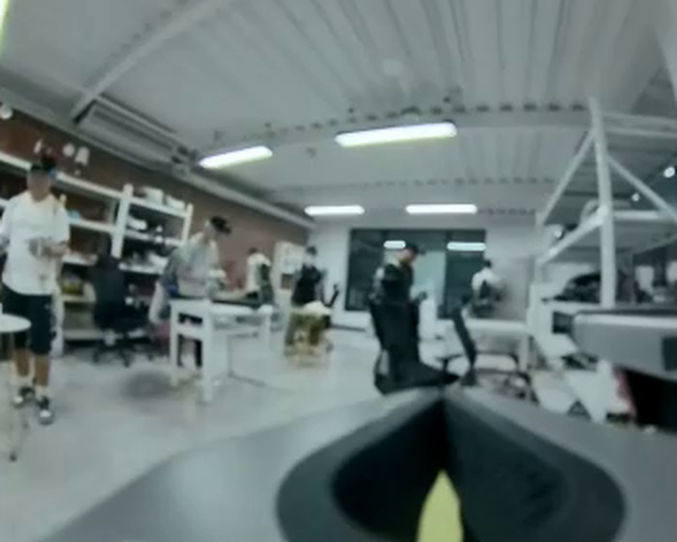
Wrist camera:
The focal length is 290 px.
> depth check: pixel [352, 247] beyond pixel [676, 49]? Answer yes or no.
yes
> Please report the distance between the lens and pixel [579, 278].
1.71 m
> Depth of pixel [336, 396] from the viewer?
2.85 m
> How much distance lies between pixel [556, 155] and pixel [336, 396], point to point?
3.93 m
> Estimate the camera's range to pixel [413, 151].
3.66 m
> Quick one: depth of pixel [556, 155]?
2.85 m
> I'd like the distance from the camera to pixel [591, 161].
1.14 m
